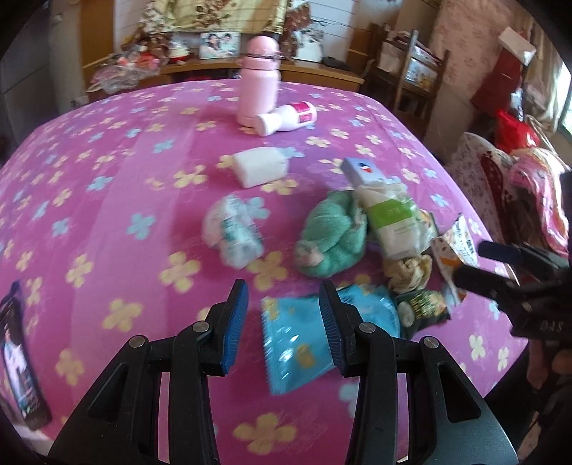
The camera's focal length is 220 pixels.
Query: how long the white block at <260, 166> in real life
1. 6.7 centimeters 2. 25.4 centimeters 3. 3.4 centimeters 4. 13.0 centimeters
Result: 1
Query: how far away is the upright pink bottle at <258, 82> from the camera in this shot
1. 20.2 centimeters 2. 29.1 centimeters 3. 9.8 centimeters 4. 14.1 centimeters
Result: 2
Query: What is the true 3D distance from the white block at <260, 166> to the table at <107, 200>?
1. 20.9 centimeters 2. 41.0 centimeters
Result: 1
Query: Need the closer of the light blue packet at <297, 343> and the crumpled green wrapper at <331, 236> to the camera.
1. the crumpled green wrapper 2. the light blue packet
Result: 2
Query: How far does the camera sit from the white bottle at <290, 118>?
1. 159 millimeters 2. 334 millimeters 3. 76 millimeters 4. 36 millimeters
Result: 2
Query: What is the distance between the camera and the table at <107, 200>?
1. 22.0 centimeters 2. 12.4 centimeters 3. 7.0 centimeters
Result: 1
